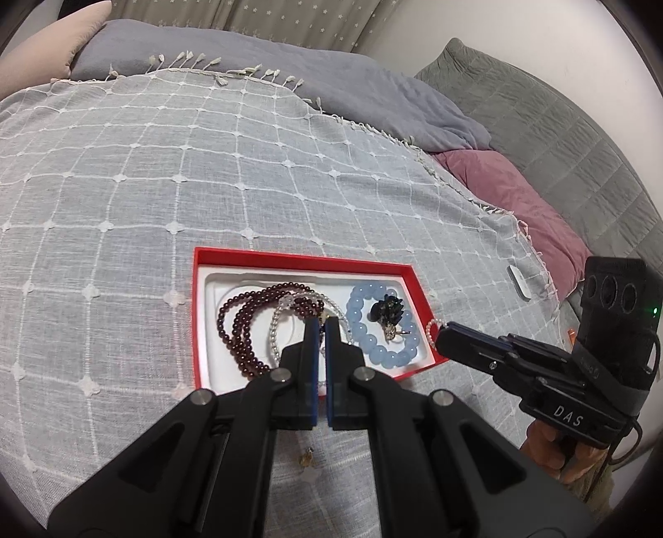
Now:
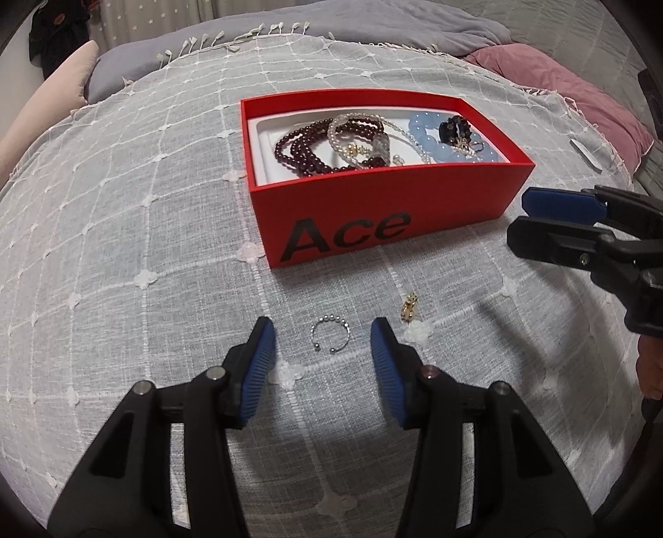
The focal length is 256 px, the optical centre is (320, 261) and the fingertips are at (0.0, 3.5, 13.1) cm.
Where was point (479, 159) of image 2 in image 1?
[399, 345]
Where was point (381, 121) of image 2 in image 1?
[323, 298]
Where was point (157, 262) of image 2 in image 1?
[99, 374]
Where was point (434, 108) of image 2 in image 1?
[380, 274]
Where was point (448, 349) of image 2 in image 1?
[330, 486]
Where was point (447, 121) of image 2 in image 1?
[383, 299]
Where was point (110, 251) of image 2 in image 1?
[51, 334]
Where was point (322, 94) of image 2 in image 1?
[277, 256]
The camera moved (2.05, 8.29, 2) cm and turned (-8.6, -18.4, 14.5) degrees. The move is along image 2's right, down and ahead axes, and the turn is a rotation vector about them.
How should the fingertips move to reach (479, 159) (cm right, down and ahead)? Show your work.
Same point in image 1: (399, 345)
Lens distortion: too large to triangulate
Estimated depth ≈ 13.6 cm
Right of the camera ≈ 10.6 cm
Down from the camera ≈ -6.8 cm
From the fingertips = (right, down, depth) − fingertips = (10.6, -6.8, 13.6) − (0.0, 3.5, 13.1) = (10.6, -10.3, 0.5) cm
Would closing now pinch that exact spot? no
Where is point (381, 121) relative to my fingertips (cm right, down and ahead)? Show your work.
Same point in image 1: (323, 298)
Lens distortion: too large to triangulate
Estimated depth ≈ 14.4 cm
Right of the camera ≈ 3.9 cm
Down from the camera ≈ -9.0 cm
From the fingertips = (right, down, depth) − fingertips = (3.9, -9.0, 14.4) − (0.0, 3.5, 13.1) = (3.9, -12.5, 1.3) cm
Would closing now pinch that exact spot? no
